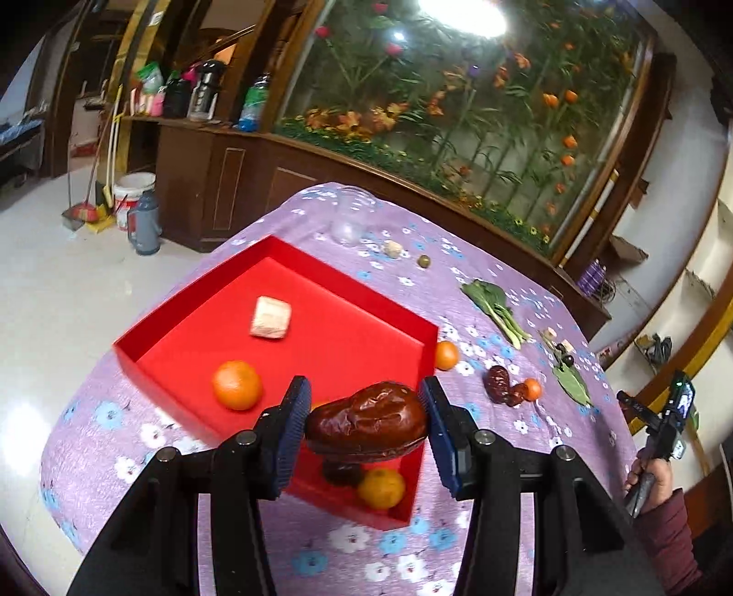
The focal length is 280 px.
relative depth the pale cut chunk at column 270, row 317 wrt the big wrinkled dark red date at column 367, row 425 (metres): 0.140
closer: point column 333, row 213 or point column 278, row 165: point column 333, row 213
measured depth of the red tray at column 193, row 303 (metres): 0.223
point column 564, row 292 farther than point column 516, row 462 by (metres): 1.331
estimated 3D distance, the big wrinkled dark red date at column 367, row 425 to the pale cut chunk at column 270, row 317 (metres): 0.165
point-to-point distance point column 278, row 165–the red tray at column 193, row 303 (metres): 1.303
distance camera to point column 503, row 306 (metres): 0.510
point column 344, row 114/point column 316, row 517 farther from lens: point column 344, row 114
